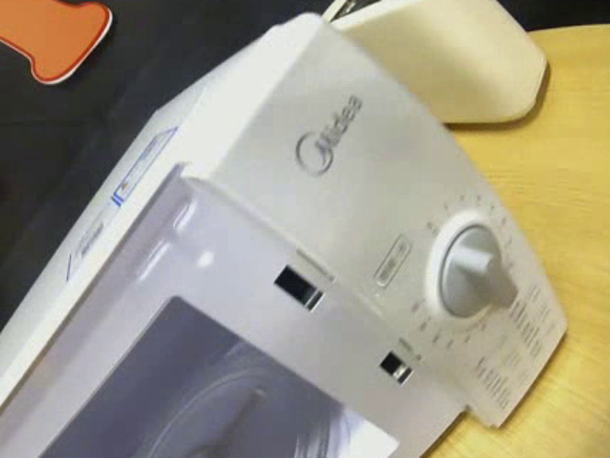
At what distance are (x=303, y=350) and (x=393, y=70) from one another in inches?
13.97

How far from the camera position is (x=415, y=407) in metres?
0.23

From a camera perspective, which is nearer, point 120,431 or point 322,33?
point 322,33

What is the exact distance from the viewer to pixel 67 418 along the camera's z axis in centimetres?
14.9

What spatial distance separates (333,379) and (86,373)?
10.9cm

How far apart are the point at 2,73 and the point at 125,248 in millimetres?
508

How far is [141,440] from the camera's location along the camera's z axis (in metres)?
0.40

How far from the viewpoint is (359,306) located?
165 mm

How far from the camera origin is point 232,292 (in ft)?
0.55

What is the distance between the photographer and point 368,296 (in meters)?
0.16

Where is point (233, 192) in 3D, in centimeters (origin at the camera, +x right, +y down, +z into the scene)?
(-2.1, -1.2, 13.6)

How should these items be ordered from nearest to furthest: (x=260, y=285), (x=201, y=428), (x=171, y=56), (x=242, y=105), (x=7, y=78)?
(x=242, y=105) < (x=260, y=285) < (x=201, y=428) < (x=7, y=78) < (x=171, y=56)

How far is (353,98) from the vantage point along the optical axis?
0.497ft

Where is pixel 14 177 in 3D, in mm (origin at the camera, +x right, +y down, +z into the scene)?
(-357, -87, 488)

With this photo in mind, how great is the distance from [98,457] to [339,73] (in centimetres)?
45.2

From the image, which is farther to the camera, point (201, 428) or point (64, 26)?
point (64, 26)

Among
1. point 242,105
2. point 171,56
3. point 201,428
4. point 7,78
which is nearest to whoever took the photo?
point 242,105

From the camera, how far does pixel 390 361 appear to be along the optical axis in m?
0.21

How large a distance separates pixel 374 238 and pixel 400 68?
32.9 cm

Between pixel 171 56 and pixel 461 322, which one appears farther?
pixel 171 56

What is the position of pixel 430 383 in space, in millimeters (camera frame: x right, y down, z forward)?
(74, 83, 225)

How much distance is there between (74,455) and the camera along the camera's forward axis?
364 millimetres

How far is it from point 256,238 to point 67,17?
1.811 ft
